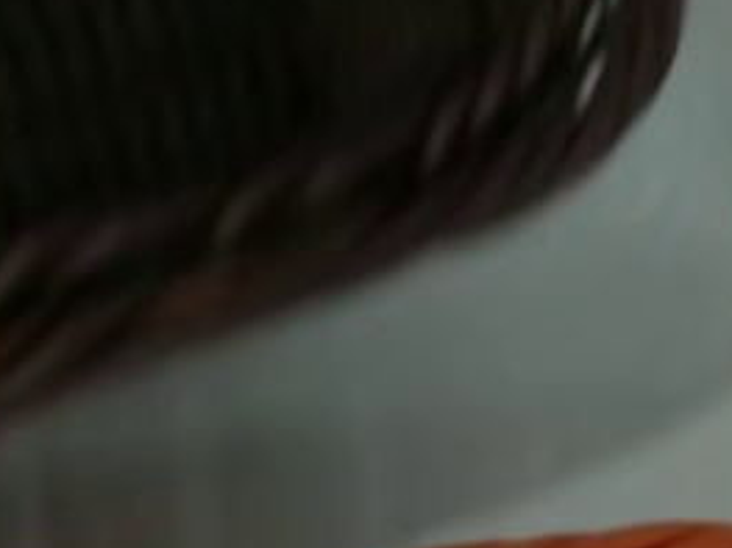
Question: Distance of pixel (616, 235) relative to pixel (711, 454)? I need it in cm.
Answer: approximately 3.9 centimetres

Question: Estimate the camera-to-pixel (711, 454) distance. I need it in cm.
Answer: approximately 26.1 centimetres

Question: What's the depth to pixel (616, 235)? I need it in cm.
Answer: approximately 27.0 centimetres

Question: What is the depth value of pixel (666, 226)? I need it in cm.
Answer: approximately 27.1 centimetres

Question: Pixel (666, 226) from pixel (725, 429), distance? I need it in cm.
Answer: approximately 3.5 centimetres

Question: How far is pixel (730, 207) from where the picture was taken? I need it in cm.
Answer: approximately 27.1 centimetres

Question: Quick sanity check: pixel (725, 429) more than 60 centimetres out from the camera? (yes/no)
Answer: no

